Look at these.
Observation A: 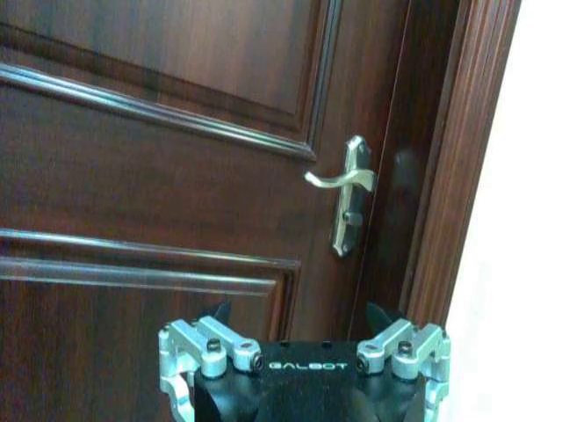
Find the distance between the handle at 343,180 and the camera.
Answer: 416 millimeters
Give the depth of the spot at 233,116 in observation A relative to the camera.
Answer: 396 millimeters
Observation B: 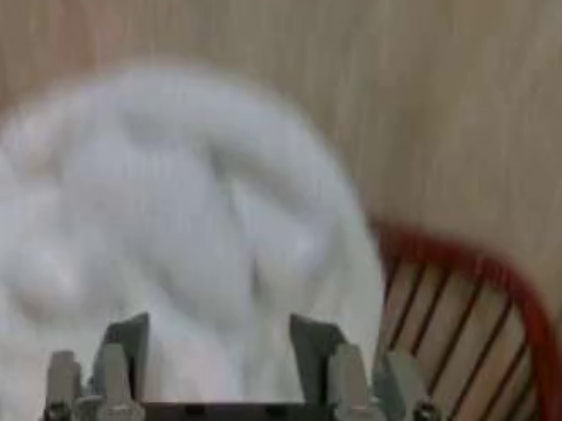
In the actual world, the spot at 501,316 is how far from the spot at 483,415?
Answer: 75 millimeters
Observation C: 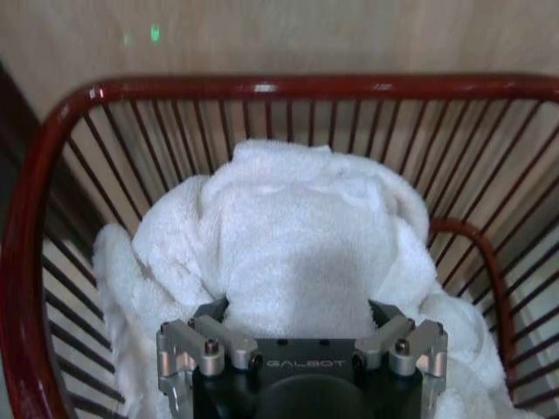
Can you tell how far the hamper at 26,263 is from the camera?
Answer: 147 millimeters
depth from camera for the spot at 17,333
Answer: 130 millimeters
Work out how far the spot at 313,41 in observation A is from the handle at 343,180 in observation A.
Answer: 159 millimeters
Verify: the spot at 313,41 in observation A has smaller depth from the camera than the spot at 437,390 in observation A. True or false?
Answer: False
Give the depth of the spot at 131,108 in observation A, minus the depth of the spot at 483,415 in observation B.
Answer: -92 millimeters
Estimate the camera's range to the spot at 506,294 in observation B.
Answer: 388 millimeters
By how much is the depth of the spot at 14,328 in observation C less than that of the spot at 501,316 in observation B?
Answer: 269 millimeters
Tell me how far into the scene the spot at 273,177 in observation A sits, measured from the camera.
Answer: 429 millimeters
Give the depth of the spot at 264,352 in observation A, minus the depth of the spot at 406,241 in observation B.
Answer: -242 millimeters
